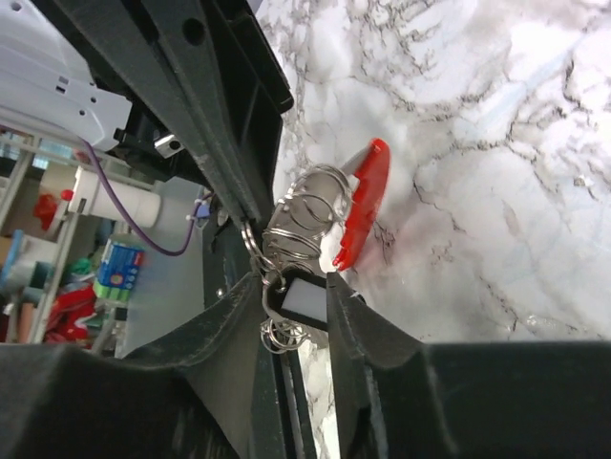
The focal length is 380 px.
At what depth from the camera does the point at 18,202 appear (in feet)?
7.410

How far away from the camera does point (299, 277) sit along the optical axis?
143 millimetres

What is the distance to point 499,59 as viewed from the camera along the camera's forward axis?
0.689 feet

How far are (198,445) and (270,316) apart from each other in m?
0.087

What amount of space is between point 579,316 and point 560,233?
0.036 metres

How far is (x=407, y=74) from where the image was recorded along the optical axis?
10.68 inches

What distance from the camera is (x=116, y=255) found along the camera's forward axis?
0.787m

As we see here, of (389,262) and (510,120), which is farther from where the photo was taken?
(389,262)

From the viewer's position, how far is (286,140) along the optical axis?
0.401m

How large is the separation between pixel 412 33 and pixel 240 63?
0.170 meters

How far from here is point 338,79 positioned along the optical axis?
1.139ft

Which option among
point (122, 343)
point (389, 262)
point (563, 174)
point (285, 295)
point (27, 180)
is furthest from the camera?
point (27, 180)

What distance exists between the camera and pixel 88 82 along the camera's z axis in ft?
1.264

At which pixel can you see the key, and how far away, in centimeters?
(304, 298), 14.2 centimeters

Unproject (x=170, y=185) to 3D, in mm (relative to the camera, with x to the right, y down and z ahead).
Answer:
(-285, -96, 775)

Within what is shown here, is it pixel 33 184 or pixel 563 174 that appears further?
pixel 33 184

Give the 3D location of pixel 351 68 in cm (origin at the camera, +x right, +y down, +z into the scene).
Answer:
(3.9, -14.6, 33.4)

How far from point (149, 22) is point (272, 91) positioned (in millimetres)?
65
